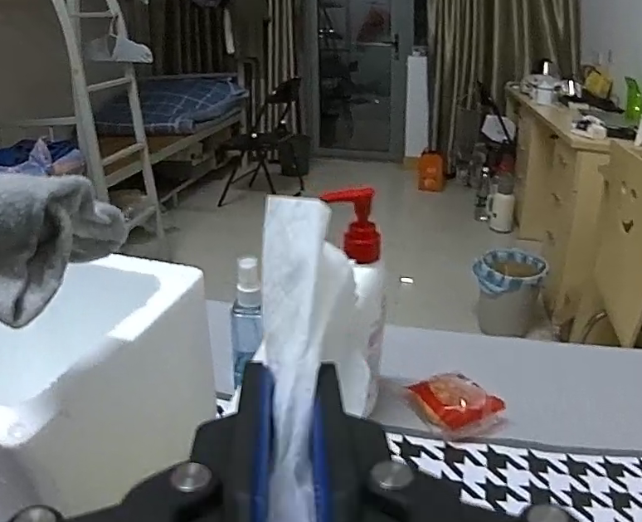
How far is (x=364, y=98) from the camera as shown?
387.3 cm

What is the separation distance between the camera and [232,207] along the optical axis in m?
3.079

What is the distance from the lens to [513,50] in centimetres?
327.4

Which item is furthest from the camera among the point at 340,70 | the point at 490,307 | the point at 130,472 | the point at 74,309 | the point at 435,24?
the point at 340,70

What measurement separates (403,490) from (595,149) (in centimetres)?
181.9

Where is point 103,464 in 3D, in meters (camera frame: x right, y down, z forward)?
(-0.112, 0.107, 0.233)

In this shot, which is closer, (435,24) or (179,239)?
(179,239)

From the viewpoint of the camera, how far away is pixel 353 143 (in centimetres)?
404.9

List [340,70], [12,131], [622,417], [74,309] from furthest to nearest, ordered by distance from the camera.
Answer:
1. [340,70]
2. [12,131]
3. [622,417]
4. [74,309]

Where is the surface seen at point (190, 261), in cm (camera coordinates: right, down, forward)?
(-62.9, 0.2, 240.5)

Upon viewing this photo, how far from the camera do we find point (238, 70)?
3614 mm

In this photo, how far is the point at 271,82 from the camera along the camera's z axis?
147.71 inches

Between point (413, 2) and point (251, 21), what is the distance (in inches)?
48.48

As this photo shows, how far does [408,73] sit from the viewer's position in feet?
11.960

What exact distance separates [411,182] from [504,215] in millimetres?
972

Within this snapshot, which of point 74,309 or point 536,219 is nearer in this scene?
point 74,309

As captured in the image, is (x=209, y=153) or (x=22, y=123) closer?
(x=22, y=123)

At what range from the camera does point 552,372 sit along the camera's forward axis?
0.472m

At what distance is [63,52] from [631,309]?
3407mm

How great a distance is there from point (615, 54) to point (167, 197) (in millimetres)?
2802

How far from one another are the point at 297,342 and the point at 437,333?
0.455 metres

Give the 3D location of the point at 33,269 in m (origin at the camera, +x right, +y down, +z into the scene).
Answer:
(-0.089, 0.003, 0.141)

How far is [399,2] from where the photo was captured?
3.484 meters
